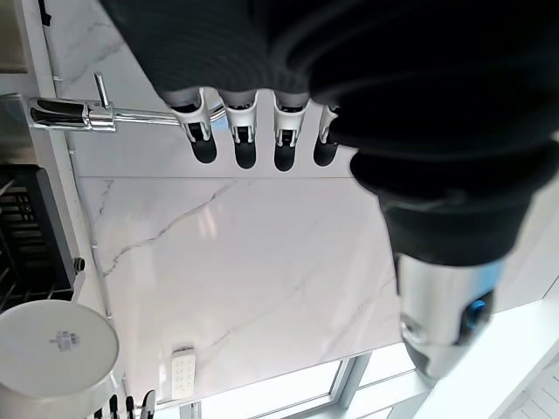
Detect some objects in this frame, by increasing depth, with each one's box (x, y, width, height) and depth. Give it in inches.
- black dish rack: [0, 165, 84, 148]; 16.6 in
- white power strip: [171, 348, 25, 52]; 33.2 in

